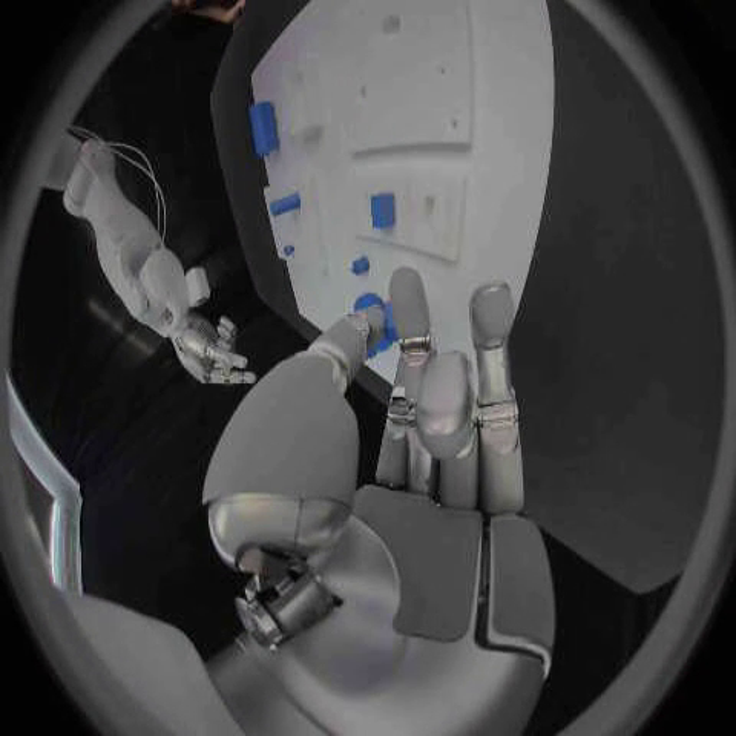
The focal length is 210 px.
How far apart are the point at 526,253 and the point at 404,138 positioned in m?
0.10

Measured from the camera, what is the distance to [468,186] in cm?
10.8

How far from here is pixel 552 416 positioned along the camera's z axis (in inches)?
5.33

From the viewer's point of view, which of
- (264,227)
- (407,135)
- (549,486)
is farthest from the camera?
(264,227)

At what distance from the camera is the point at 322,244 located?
0.24 m

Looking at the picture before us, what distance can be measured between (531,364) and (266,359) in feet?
3.51

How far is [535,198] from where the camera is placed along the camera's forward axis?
3.33 inches

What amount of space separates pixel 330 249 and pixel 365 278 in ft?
0.20

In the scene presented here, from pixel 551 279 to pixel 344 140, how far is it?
18.8 centimetres

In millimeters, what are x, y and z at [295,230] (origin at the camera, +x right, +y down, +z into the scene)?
(-109, -155, 264)

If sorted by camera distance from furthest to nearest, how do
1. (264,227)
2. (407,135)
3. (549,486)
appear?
(264,227) > (549,486) > (407,135)

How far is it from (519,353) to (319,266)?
0.25 meters

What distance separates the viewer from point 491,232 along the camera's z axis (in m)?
0.11

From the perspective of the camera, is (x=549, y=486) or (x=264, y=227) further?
(x=264, y=227)

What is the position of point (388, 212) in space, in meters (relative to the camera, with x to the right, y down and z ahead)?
(0.013, -0.094, 0.142)

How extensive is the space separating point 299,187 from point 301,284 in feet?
0.47

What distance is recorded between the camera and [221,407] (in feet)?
2.68

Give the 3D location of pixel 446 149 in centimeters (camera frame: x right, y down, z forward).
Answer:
(4.8, -11.1, 10.1)

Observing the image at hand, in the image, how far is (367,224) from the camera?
0.584 feet

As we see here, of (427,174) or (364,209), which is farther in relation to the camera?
(364,209)

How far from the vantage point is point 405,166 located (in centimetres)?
12.6

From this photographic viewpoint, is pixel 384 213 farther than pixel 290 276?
No

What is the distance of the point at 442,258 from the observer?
0.15 meters
